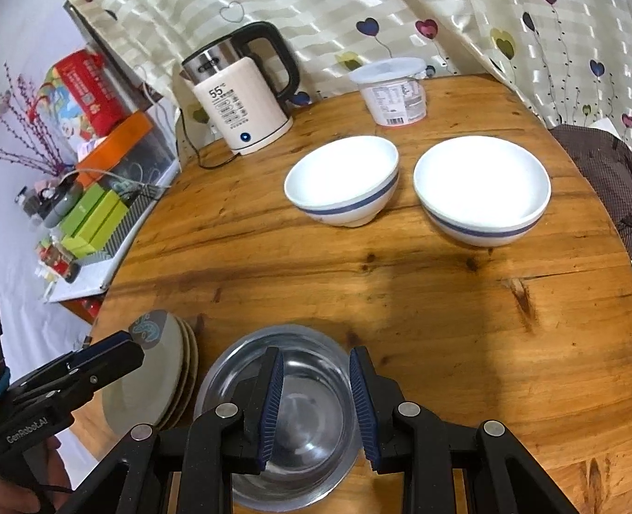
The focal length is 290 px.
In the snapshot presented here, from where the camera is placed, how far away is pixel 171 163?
791 mm

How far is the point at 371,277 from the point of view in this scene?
0.794 ft

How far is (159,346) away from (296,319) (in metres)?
0.157

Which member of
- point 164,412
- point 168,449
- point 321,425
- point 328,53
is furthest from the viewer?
point 328,53

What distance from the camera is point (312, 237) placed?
0.303 metres

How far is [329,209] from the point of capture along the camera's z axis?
0.762 ft

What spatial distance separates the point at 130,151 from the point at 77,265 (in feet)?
1.268

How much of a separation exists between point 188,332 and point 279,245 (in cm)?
13.7

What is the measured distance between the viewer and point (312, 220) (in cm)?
32.0

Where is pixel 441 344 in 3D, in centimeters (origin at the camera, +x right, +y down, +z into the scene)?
(9.0, 6.1, 18.2)

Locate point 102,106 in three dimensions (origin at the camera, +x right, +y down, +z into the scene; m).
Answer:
(-0.588, -0.437, 0.547)

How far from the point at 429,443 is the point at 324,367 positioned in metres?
0.126

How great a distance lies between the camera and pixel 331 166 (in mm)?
291

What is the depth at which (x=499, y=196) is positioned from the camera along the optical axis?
0.207 metres

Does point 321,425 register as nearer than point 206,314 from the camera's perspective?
Yes

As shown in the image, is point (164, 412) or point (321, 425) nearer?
point (321, 425)

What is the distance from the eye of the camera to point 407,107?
35.3cm

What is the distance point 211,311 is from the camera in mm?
295

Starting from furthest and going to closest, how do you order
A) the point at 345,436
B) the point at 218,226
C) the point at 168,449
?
1. the point at 218,226
2. the point at 345,436
3. the point at 168,449

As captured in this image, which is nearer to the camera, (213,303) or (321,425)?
(321,425)

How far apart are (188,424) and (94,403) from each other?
225 millimetres

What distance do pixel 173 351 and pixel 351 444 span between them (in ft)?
0.621

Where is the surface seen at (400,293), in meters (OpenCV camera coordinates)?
(0.068, 0.029, 0.221)
